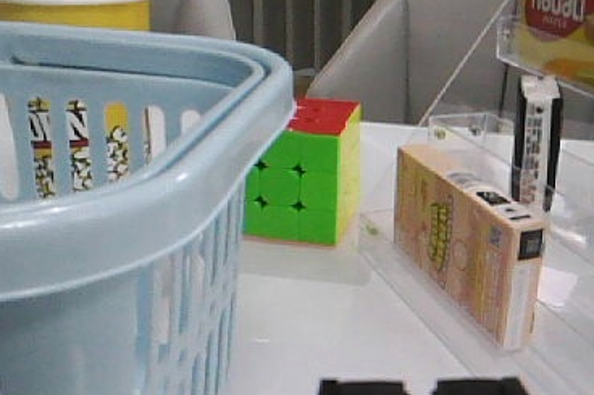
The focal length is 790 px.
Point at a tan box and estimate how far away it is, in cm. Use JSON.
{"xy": [478, 242], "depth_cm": 48.1}
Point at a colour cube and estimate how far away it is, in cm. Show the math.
Location: (305, 182)
Opposite edges: (298, 240), (311, 99)
Size in pixels = sqrt((311 - 298)^2 + (240 - 99)^2) = 142 px
True size: about 11.3 cm
Distance from the camera = focal length * true size / size in pixels = 790 * 11.3 / 142 = 62.9 cm
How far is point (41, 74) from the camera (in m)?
0.384
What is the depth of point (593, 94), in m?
0.512
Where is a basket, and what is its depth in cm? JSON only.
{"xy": [65, 320], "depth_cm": 21.3}
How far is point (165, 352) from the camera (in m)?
0.291
